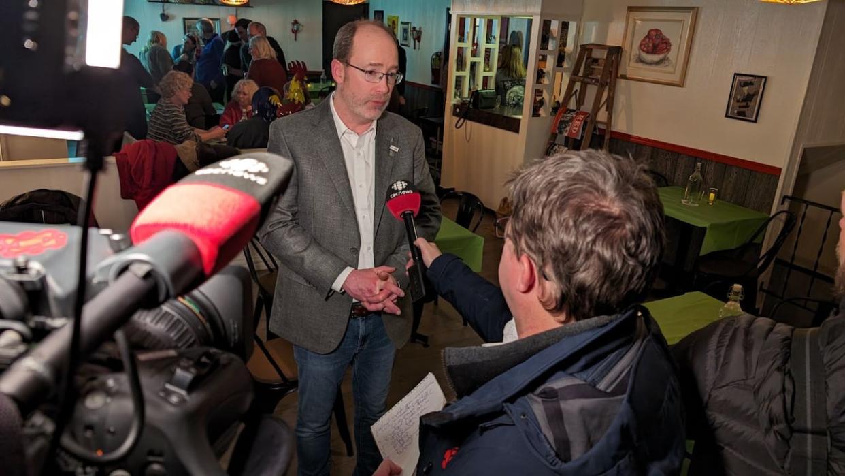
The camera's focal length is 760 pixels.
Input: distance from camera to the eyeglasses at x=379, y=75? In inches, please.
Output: Approximately 70.8 in
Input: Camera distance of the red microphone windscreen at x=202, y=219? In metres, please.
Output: Approximately 0.649 m
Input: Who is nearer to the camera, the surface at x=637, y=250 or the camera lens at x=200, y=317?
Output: The camera lens at x=200, y=317
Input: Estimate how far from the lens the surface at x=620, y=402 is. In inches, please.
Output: Approximately 38.3 in
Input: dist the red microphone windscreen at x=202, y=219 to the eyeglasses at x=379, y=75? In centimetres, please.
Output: Approximately 120.8 cm
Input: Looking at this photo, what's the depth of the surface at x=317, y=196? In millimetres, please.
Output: Approximately 1795 mm
